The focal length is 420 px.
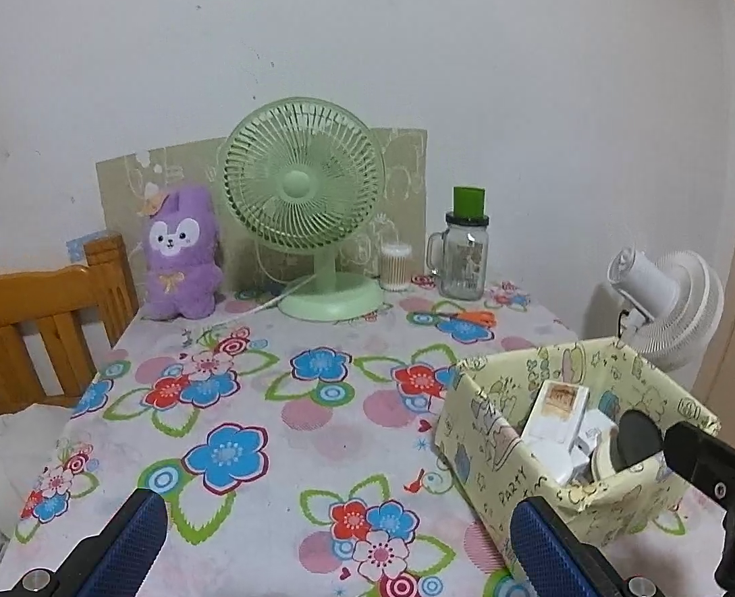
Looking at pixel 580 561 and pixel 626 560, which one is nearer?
pixel 580 561

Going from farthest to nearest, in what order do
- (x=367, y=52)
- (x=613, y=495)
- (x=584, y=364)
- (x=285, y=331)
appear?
(x=367, y=52) → (x=285, y=331) → (x=584, y=364) → (x=613, y=495)

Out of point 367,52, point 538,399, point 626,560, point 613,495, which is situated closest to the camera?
point 613,495

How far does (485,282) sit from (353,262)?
252 mm

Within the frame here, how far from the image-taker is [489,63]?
681 mm

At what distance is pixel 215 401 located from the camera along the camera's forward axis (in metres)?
0.430

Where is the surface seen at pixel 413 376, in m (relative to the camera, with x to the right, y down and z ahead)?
(0.054, 0.090, 0.478)

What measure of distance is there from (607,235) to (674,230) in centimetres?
27.0

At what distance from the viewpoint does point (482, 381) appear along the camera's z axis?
0.327 metres

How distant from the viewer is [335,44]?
2.055 feet

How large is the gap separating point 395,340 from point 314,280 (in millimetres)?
190

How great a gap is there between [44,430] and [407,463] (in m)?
0.522

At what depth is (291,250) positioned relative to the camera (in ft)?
1.869

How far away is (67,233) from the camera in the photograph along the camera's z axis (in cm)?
63.4

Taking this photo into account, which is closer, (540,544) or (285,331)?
(540,544)

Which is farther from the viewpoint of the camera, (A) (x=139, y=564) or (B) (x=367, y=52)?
(B) (x=367, y=52)

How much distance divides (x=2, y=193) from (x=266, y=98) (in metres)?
0.549

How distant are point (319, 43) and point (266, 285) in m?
0.458

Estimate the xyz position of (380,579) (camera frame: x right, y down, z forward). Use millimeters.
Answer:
(12, 191, 238)

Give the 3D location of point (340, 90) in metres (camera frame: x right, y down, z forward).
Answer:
(-0.040, -0.368, 0.661)

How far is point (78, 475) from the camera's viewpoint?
0.311 metres

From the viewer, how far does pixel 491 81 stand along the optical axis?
2.283 feet

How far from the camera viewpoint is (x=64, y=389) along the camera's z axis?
0.708 metres
